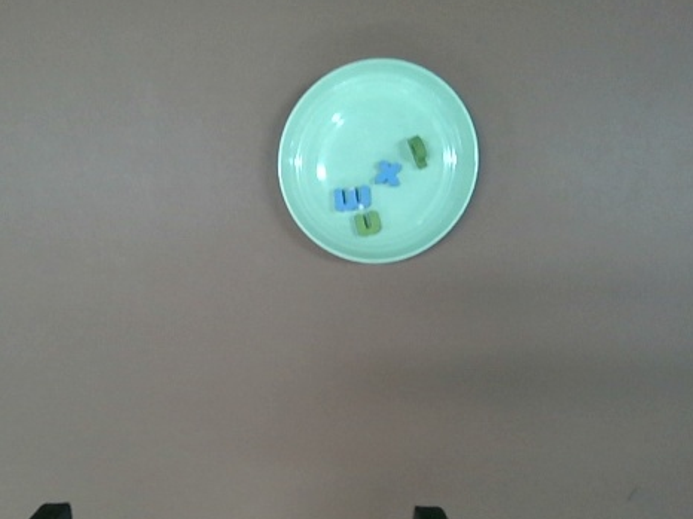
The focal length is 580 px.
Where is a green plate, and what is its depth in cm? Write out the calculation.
Position in the image: (354, 121)
Edges: (306, 233), (451, 88)
Span in pixels = sqrt((451 - 306)**2 + (233 - 88)**2) = 205 px
True span ~ 20.2 cm
Depth = focal length * true span / span in pixels = 580 * 20.2 / 205 = 57.2 cm
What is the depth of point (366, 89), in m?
0.585
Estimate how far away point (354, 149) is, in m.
0.600
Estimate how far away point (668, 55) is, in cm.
56.8
